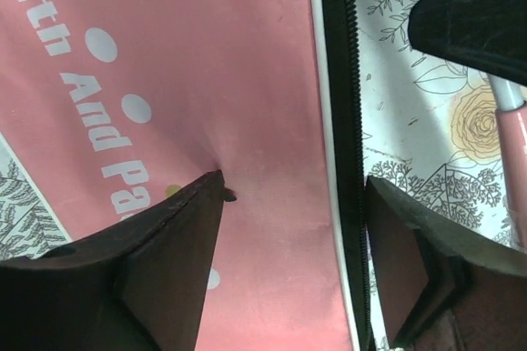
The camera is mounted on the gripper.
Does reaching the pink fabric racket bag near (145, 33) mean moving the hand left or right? left
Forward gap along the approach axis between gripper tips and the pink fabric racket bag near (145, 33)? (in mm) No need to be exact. roughly 35 mm
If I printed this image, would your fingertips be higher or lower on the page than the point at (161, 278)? higher
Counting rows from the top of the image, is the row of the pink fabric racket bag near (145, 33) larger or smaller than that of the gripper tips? smaller
